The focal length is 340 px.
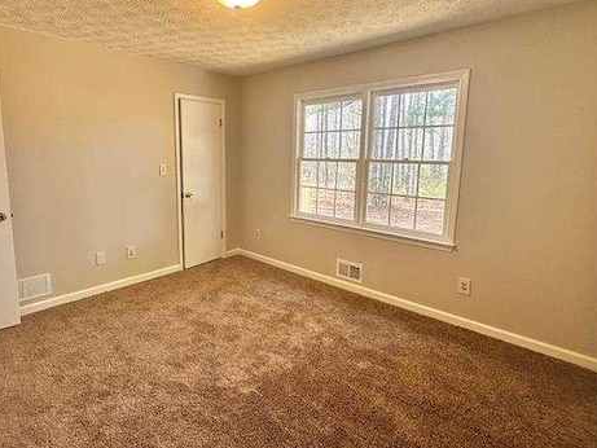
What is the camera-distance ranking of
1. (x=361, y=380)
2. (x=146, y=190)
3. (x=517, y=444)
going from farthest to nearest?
(x=146, y=190) > (x=361, y=380) > (x=517, y=444)

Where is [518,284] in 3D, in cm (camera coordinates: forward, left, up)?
(259, -153, -40)

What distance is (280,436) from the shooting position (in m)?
1.71

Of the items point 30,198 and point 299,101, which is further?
point 299,101

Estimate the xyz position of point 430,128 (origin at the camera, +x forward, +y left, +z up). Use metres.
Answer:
(2.81, -1.05, 0.79)

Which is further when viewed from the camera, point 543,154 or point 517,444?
point 543,154

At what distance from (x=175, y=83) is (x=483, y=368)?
3.60 m

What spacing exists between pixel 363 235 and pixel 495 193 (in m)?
1.13

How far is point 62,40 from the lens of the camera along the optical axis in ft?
8.15

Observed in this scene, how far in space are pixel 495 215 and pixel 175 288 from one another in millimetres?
2851

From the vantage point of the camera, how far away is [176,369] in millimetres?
2131

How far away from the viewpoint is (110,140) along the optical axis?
2961mm

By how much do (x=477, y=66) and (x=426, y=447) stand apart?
7.94 ft

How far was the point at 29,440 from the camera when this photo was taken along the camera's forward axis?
1.54 metres

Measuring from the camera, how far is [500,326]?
8.88 feet

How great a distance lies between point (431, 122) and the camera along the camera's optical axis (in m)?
2.80

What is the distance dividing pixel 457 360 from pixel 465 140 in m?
1.55

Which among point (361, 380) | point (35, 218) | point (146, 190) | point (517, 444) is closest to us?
point (517, 444)

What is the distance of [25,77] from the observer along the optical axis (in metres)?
2.34

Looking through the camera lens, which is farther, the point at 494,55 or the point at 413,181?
the point at 413,181

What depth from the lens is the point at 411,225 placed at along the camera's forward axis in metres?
3.05

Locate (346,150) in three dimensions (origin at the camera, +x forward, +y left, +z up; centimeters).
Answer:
(334, -45, 74)

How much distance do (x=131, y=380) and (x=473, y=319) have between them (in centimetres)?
248
